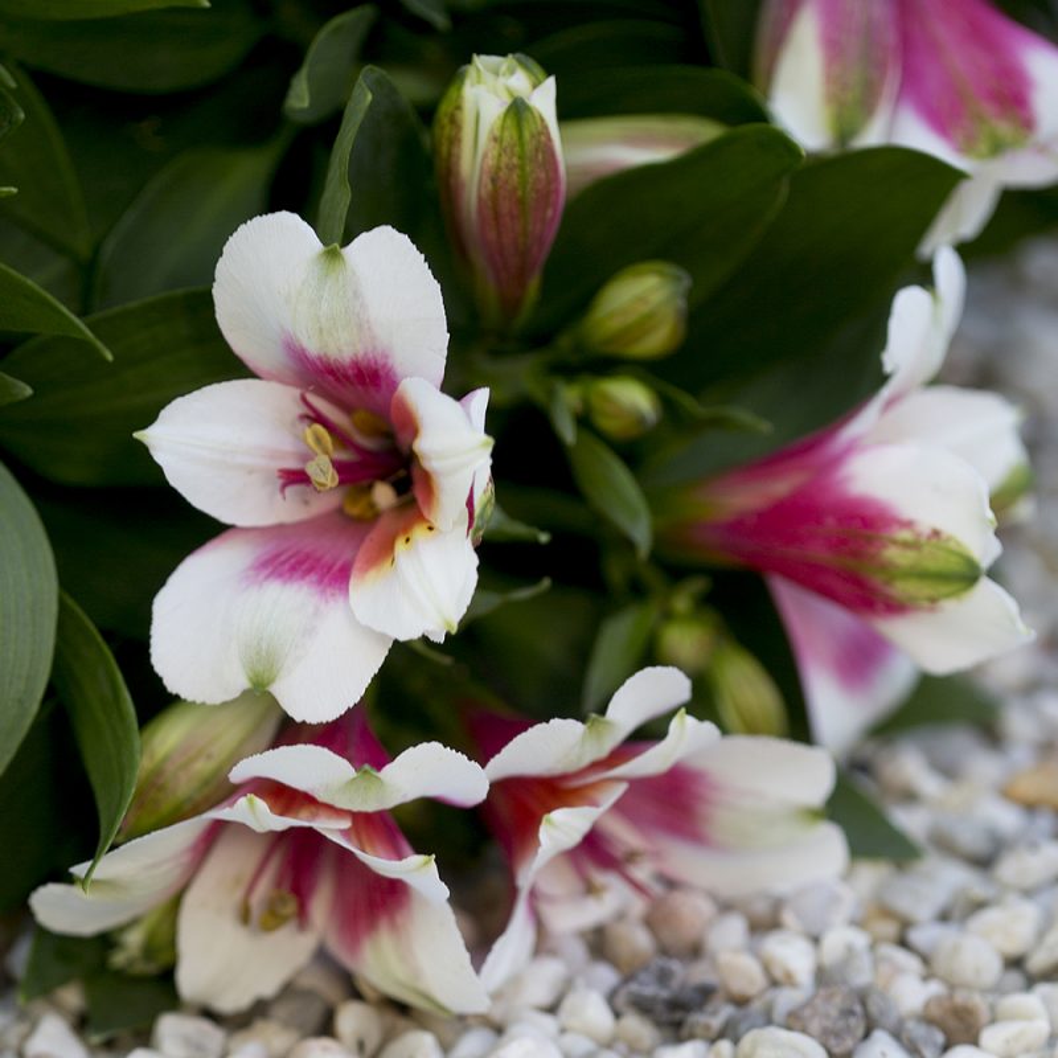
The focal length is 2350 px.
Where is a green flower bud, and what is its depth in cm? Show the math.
Position in the image: (195, 758)
Opposite edges: (118, 832), (269, 694)
Apparent span = √((269 − 118)² + (832 − 694)²) = 205 px
Physical span ≈ 2.6 cm
Depth = focal length × physical span / apparent span = 2350 × 2.6 / 205 = 29.8 cm
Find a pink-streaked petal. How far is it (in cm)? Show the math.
Position in the image: (369, 782)
Opposite edges: (232, 771), (486, 782)
Apparent span = √((486 − 232)² + (782 − 771)²) = 254 px
Physical span ≈ 3.1 cm
Depth = focal length × physical span / apparent span = 2350 × 3.1 / 254 = 28.7 cm
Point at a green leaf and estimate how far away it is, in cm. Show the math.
Position in the image: (97, 718)
Opposite edges: (65, 594), (86, 888)
Apparent span = √((86 − 65)² + (888 − 594)²) = 295 px
Physical span ≈ 3.8 cm
Depth = focal length × physical span / apparent span = 2350 × 3.8 / 295 = 30.3 cm
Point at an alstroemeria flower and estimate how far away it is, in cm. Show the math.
Position in the image: (318, 475)
Opposite edges: (290, 713), (357, 237)
Apparent span = √((357 − 290)² + (713 − 237)²) = 481 px
Physical span ≈ 5.8 cm
Depth = focal length × physical span / apparent span = 2350 × 5.8 / 481 = 28.3 cm
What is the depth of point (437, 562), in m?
0.277
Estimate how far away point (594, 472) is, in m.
0.326
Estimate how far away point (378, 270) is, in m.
0.278
